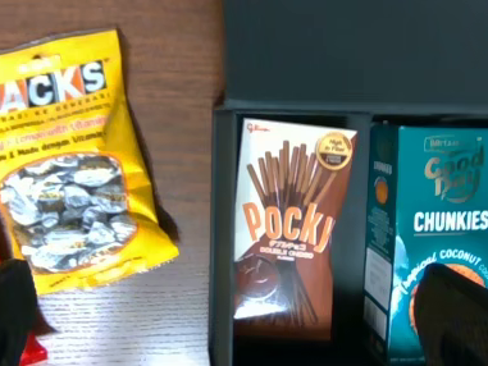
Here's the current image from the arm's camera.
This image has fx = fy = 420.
1. Reading the photo left to right like a line of English text, do you come to the yellow packet located at (37, 103) before or after the photo's centre? Format: JSON
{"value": "before"}
2. Moving the center of a region of interest from the lid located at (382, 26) over to the yellow packet located at (37, 103), is the horizontal move to the right or left? Format: JSON
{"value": "left"}
3. With columns numbered from the right edge, is the column shift that would bring the lid to the centre positive or negative? Format: JSON
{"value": "positive"}
